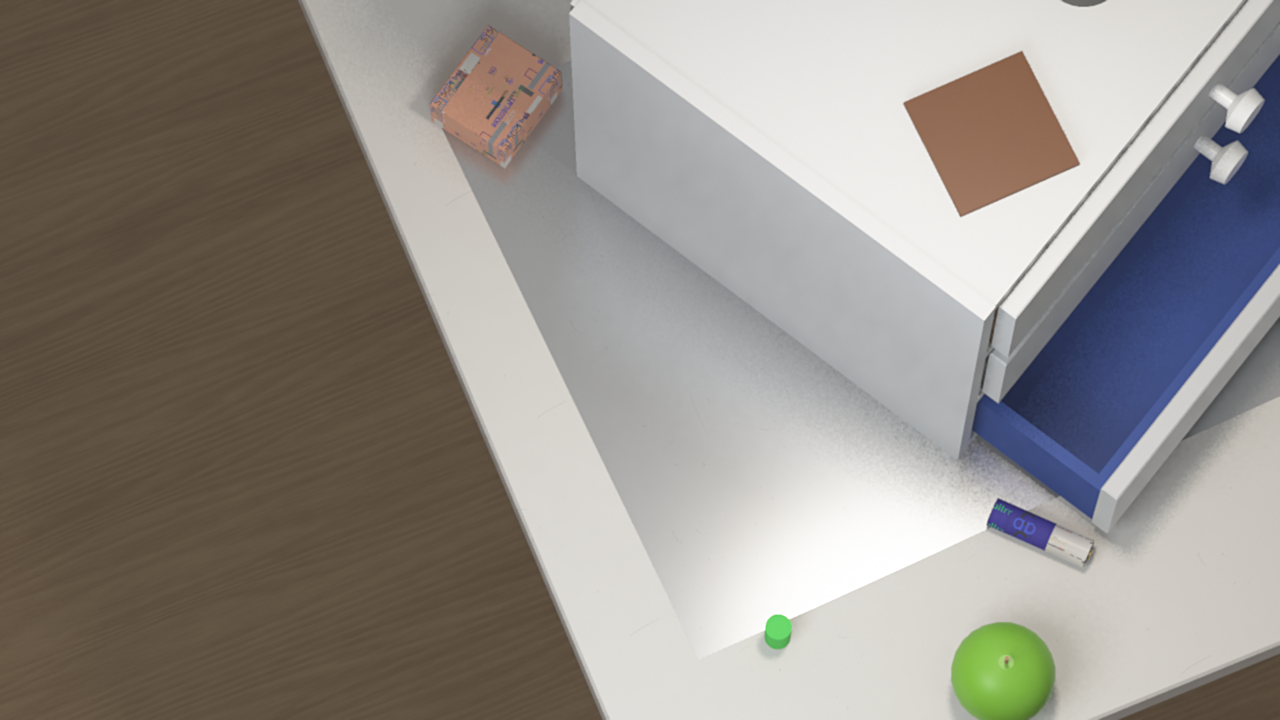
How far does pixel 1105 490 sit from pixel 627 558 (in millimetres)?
301

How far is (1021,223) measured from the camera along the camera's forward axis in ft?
9.744

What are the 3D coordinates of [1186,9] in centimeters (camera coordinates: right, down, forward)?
(31.5, -20.2, 300.9)

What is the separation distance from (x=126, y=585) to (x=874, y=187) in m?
1.175

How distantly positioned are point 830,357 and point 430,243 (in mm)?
262

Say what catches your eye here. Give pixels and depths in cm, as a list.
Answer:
- box (496, 96): 325.9 cm
- cap (778, 631): 316.2 cm

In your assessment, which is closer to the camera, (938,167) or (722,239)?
(938,167)

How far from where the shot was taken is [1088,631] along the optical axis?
3.187 metres

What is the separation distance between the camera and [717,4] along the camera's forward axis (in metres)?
3.011

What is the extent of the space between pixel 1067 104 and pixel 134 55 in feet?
4.281

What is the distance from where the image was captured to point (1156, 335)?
3.230 metres

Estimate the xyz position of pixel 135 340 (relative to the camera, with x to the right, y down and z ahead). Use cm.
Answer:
(-39.2, -1.5, 405.1)

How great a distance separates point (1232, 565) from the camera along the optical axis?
10.497ft

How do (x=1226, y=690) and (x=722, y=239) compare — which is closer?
(x=722, y=239)

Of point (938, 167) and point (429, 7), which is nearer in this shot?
point (938, 167)

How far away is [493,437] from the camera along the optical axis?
322.6 centimetres

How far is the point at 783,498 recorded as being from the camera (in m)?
3.213

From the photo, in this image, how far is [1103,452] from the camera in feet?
10.522
